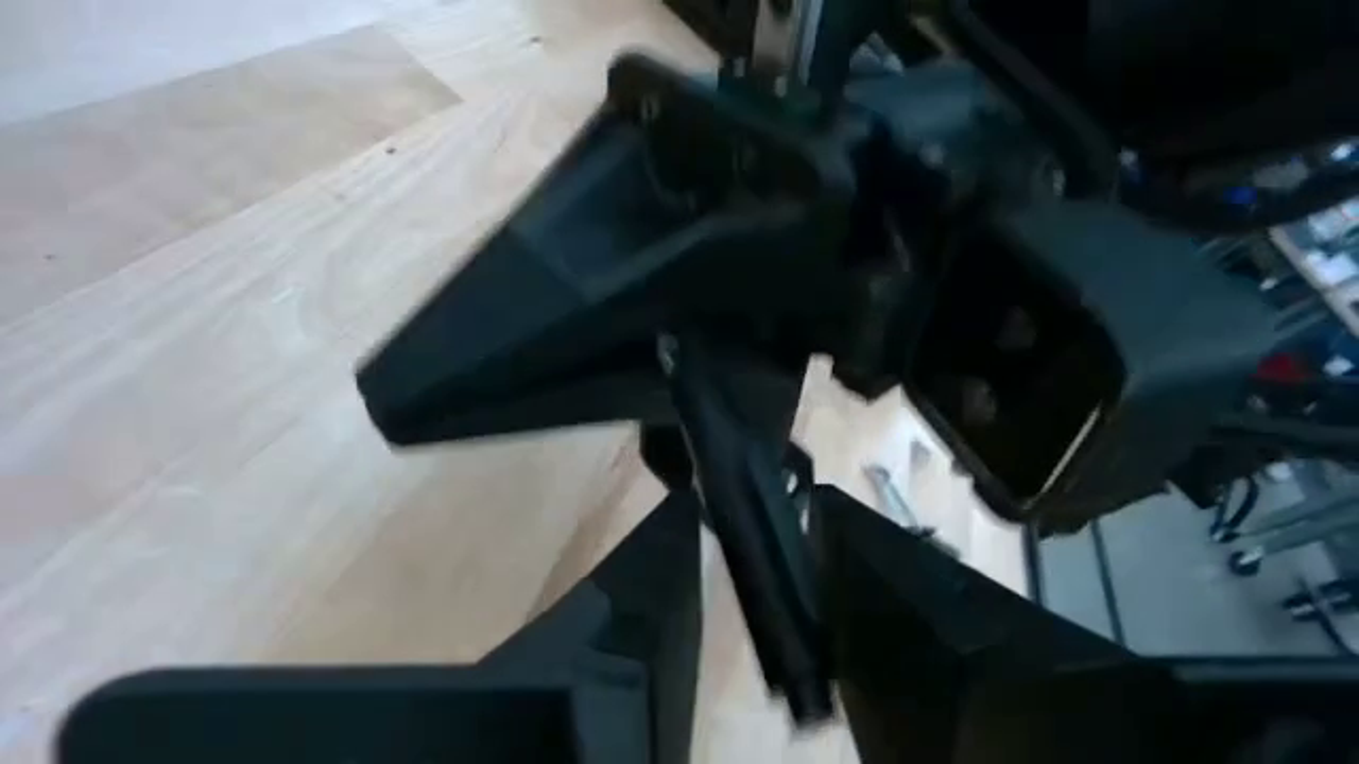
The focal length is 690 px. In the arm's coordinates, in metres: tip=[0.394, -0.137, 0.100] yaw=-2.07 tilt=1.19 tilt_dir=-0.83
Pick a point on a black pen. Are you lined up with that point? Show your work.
Black pen: pixel (733, 467)
Going straight down, the gripper lands at: (463, 684)
Offset right in the image ≈ -0.011 m, ignoring height (the point only appears right of the landing spot because of the viewpoint)
Offset up in the image ≈ -0.001 m
Image right, in the arm's axes = (cos(yaw), sin(yaw)) = (cos(-2.07), sin(-2.07)) = (-0.479, -0.878)
Image up, in the arm's axes = (-sin(yaw), cos(yaw)) = (0.878, -0.479)
Move = offset right × image right + offset up × image up = -0.011 × (-0.479, -0.878) + (-0.001) × (0.878, -0.479) = (0.004, 0.010) m
New position = tip + move = (0.394, -0.137) + (0.004, 0.010) = (0.398, -0.127) m
Distance to move = √(0.004² + 0.010²) = 0.011 m
Lined up (within 0.02 m)? 0.011 < 0.02, so yes
